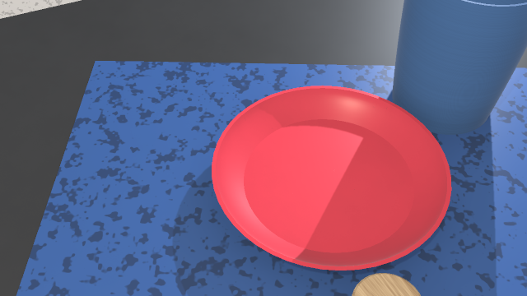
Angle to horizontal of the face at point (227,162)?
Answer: 39°
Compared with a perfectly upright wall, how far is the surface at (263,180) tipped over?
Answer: 90°
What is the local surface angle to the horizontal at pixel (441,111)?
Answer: 85°
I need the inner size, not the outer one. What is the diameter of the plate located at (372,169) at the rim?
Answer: 0.156 meters
